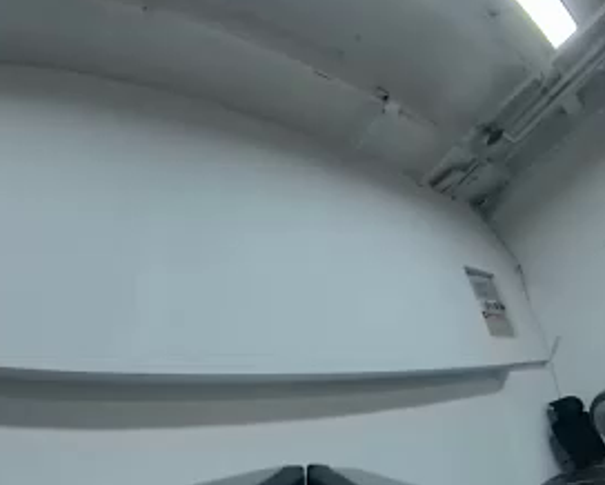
> What depth would a depth sensor at the camera report for the point at (241, 196), in meters? A rough figure will do.
1.6
> depth of the point at (290, 432)
Use meters. A rough figure will do.
1.2
> Camera-to-point at (268, 434) range, in meters? A rough figure will do.
1.2
> the depth at the point at (497, 352), in meters? A rough figure will do.
2.0
> If I'm looking through this camera, how far away is the point at (477, 268), in meters? A rough figure will do.
2.5
> is the point at (288, 38) closer than 3.1 m to the camera
Yes or no?
yes
